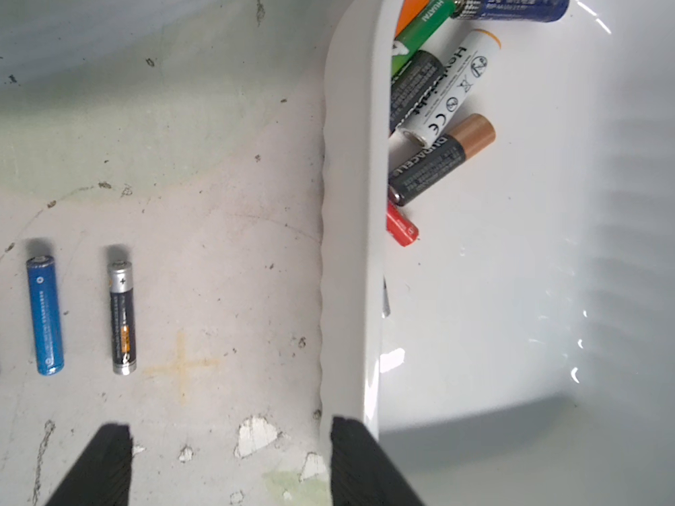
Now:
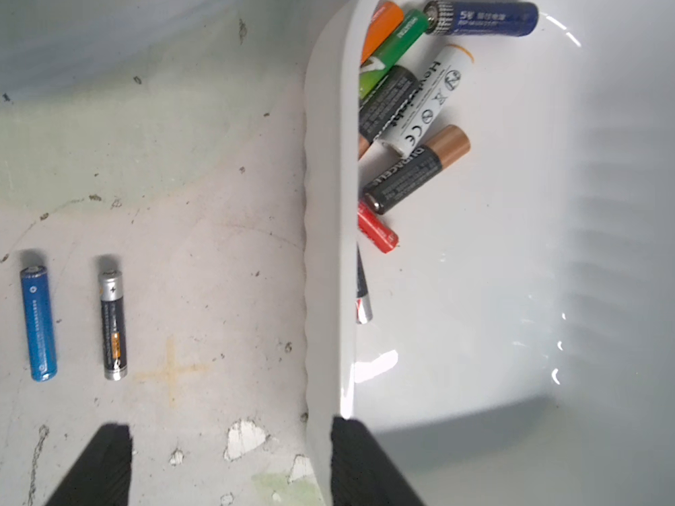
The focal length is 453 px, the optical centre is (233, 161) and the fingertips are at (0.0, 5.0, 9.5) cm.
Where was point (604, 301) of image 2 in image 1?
[628, 299]
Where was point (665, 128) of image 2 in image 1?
out of view
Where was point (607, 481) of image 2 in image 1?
[629, 482]
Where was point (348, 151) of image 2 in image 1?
[379, 136]
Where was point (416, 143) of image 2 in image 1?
[439, 132]
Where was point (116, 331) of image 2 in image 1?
[126, 324]
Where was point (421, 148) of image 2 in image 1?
[444, 137]
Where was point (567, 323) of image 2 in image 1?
[588, 321]
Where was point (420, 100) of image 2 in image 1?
[445, 87]
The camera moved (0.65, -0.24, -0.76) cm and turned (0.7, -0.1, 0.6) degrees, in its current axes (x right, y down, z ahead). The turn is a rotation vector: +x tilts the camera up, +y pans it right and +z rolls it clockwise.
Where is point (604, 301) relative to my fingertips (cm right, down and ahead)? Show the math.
In image 1: (628, 299)
Lens distortion: small
Without the rotation = (628, 299) rotated by (-0.7, 0.1, -0.6) degrees = (632, 301)
Parallax in x = 632 - 604 = 28 px
Pixels from centre = 632 - 233 = 399 px
Depth = (focal length * move right - pixels from centre * move ahead) / parallax = (453 * 0.65 - 399 * (-0.76)) / 28 = (294.45 - (-303.24)) / 28 = 597.69 / 28 = 21.3 cm
Right of the camera ~ 17.5 cm
Down from the camera ~ 6.2 cm
From the fingertips = (right, down, depth) - fingertips = (17.5, 6.2, 21.3) - (0.0, 5.0, 9.5) = (17.5, 1.2, 11.8) cm
If I closed now, would that point be between the fingertips? no
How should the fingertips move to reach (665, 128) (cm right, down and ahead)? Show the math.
In image 1: out of view, so can't triangulate
Depth ~ 18.1 cm
Right of the camera = (x - centre x) * depth / focal length = (665 - 233) * 18.1 / 453 = 17.3 cm
Down from the camera = (y - centre y) * depth / focal length = (128 - 161) * 18.1 / 453 = -1.3 cm
From the fingertips = (right, down, depth) - fingertips = (17.3, -1.3, 18.1) - (0.0, 5.0, 9.5) = (17.3, -6.3, 8.6) cm
If I closed now, would that point be between the fingertips? no
